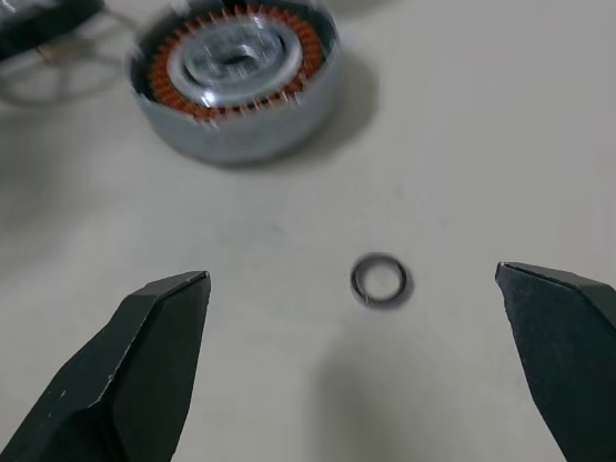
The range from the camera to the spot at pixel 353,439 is 13.5 centimeters.
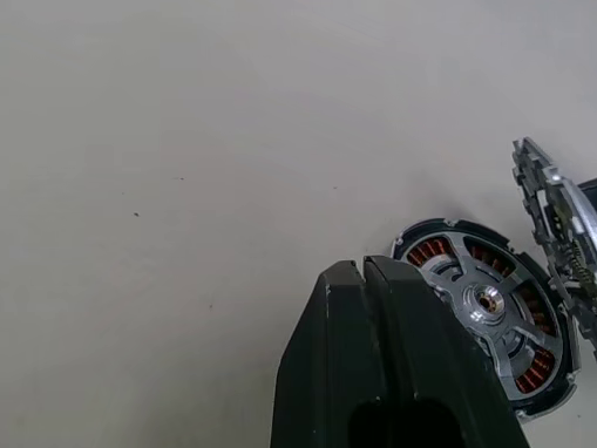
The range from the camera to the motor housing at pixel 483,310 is 17.7 centimeters.
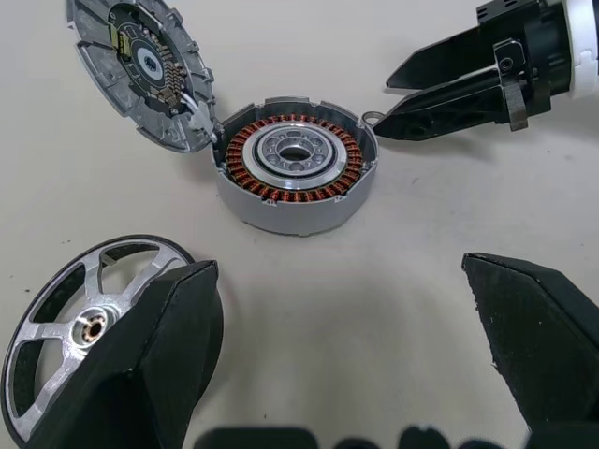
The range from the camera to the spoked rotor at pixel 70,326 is 13.1 centimeters.
